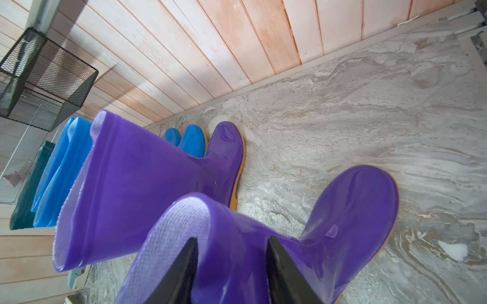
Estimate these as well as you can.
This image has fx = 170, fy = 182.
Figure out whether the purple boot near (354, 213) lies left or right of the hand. It's right for the purple boot near (354, 213).
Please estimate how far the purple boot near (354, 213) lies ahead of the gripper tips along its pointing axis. 9.8 centimeters ahead.
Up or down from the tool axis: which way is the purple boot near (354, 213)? The gripper should go down.
